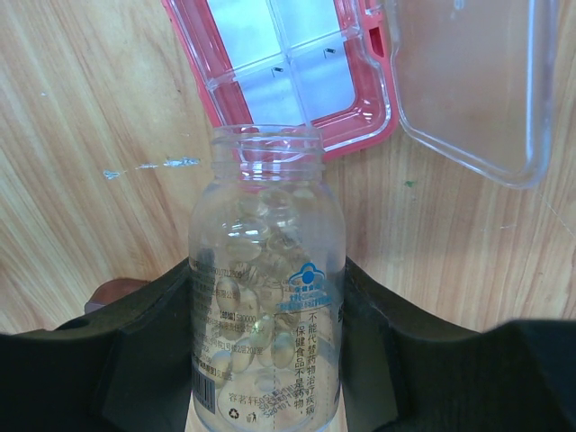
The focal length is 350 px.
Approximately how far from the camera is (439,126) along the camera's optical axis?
0.107m

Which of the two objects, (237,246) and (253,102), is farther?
(253,102)

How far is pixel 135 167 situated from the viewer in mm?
153

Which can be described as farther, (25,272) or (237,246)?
(25,272)

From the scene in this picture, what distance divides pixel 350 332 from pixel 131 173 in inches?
4.50

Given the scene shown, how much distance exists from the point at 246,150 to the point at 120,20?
2.94 inches

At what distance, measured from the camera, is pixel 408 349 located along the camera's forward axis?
0.183ft

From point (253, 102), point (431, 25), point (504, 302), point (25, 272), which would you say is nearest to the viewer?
point (431, 25)

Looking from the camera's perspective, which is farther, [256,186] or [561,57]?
[561,57]

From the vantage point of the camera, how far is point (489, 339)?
39 millimetres

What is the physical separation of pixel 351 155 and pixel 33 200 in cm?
14.6

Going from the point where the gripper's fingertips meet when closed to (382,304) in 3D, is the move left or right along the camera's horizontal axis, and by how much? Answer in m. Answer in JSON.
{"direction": "right", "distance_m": 0.031}

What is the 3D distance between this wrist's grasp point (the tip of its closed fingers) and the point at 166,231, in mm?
56

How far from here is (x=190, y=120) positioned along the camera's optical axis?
0.470 ft

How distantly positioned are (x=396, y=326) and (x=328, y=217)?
4.1 centimetres

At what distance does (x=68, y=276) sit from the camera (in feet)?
0.598

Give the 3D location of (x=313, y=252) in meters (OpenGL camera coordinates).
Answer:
(0.008, -0.011, -0.099)

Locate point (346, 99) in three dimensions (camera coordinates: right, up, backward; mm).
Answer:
(23, 44, -135)

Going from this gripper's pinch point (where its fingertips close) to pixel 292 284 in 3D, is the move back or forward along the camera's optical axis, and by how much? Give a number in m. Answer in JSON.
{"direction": "back", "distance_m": 0.052}

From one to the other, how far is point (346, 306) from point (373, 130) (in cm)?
6.4

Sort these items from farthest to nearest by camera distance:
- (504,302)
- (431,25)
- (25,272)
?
(504,302) > (25,272) > (431,25)

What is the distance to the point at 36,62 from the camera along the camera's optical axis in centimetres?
13.1

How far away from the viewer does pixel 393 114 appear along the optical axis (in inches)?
5.00

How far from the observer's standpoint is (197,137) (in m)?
0.147

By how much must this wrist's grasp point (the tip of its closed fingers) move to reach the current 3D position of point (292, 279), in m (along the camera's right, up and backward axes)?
(0.009, 0.001, 0.052)

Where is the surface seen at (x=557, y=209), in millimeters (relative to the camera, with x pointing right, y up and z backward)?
(133, 2, -170)
